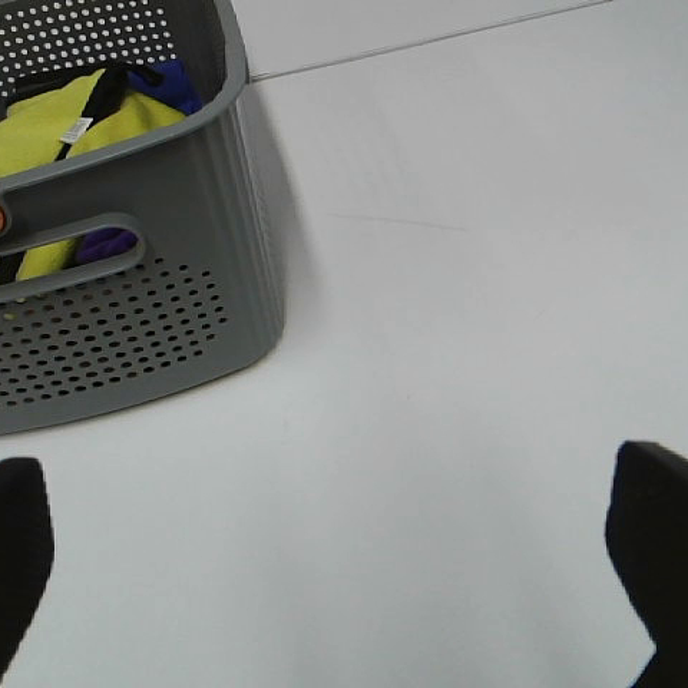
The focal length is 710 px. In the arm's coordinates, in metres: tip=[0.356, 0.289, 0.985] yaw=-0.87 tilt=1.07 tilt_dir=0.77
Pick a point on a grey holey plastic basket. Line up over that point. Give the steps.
Grey holey plastic basket: at (85, 328)
Going straight down, the gripper lands: below the image
Error right in the image ≈ -0.142 m
Error up in the image ≈ 0.180 m
Image right, in the arm's axes = (cos(yaw), sin(yaw)) = (cos(-0.87), sin(-0.87)) = (0.645, -0.764)
Image up, in the arm's axes = (-sin(yaw), cos(yaw)) = (0.764, 0.645)
Move = error right · image right + error up · image up = -0.142 · (0.645, -0.764) + 0.180 · (0.764, 0.645) = (0.046, 0.225) m
Target = tip + move = (0.356, 0.289) + (0.046, 0.225) = (0.402, 0.514) m
Length of the move = √(0.046² + 0.225²) = 0.230 m
Lined up before moving (within 0.02 m)? 0.230 ≥ 0.02, so no
